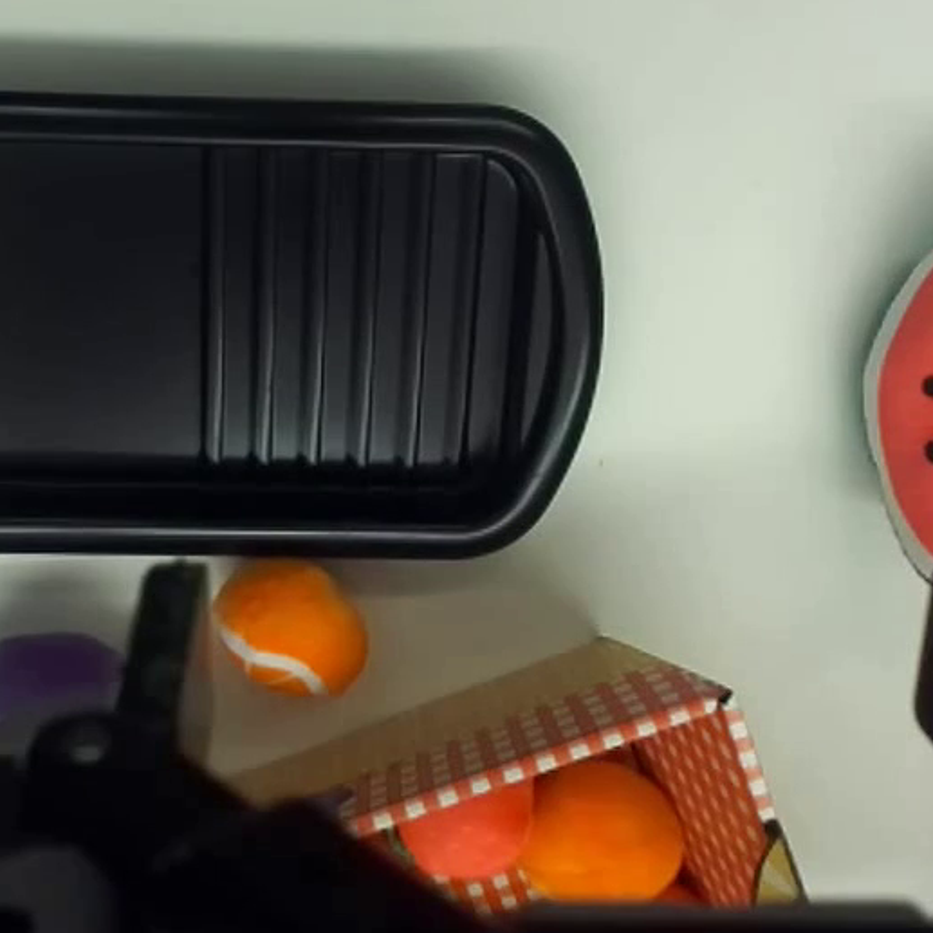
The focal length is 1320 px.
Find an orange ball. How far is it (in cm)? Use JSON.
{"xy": [609, 831], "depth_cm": 46.6}
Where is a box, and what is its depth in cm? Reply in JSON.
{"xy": [600, 701], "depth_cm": 43.4}
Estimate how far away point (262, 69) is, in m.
0.433
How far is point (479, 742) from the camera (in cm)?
44.3
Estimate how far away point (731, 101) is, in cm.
44.1
